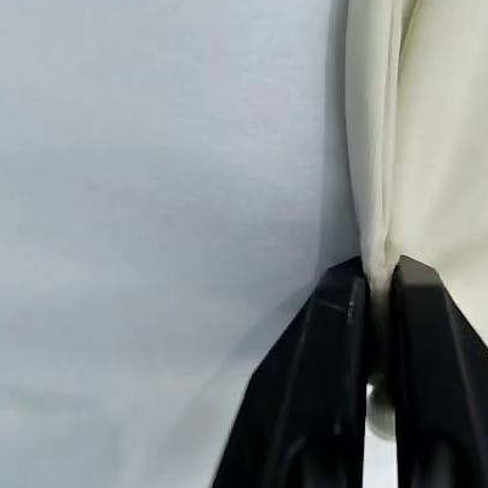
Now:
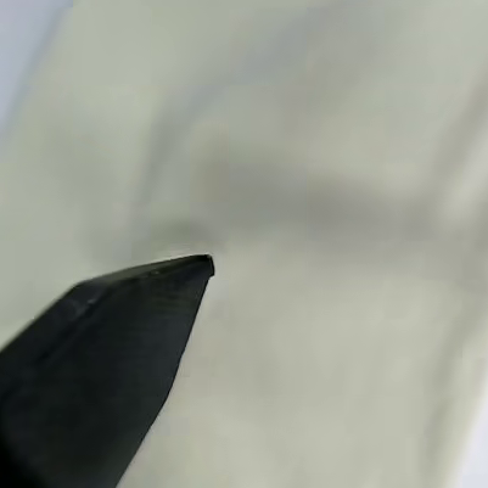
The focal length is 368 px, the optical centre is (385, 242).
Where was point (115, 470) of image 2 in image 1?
on the gripper
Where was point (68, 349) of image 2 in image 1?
on the gripper
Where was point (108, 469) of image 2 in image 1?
on the gripper
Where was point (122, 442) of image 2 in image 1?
on the gripper
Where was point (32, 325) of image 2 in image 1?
on the gripper
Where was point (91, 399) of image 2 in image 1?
on the gripper
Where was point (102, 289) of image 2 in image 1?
on the gripper
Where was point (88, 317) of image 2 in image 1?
on the gripper
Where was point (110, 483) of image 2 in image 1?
on the gripper
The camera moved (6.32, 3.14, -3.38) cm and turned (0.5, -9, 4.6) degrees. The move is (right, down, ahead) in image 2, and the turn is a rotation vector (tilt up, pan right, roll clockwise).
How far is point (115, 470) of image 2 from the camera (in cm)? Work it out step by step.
In image 1: it moves with the camera, so can't triangulate
Depth by eye ≈ 6.5 cm
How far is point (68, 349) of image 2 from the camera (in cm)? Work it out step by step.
In image 1: it moves with the camera, so can't triangulate
Depth by eye ≈ 5.6 cm
